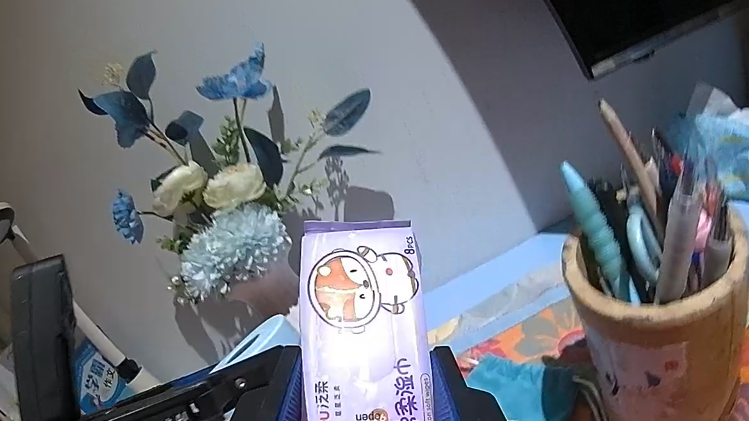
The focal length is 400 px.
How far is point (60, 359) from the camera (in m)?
0.126
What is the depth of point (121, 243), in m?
0.489
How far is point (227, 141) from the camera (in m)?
0.344
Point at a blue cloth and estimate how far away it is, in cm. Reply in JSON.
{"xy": [534, 393], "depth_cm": 24.3}
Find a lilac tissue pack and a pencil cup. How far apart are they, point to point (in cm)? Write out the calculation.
Lilac tissue pack: pixel (366, 370), depth ≈ 11.3 cm
Pencil cup: pixel (666, 364), depth ≈ 12.1 cm
Difference in the image plane ≈ 12.1 cm
Depth difference = 12.1 − 11.3 = 0.8 cm
Total distance = √(difference in the image plane² + depth difference²) = √(12.1² + 0.8²) = 12.1 cm
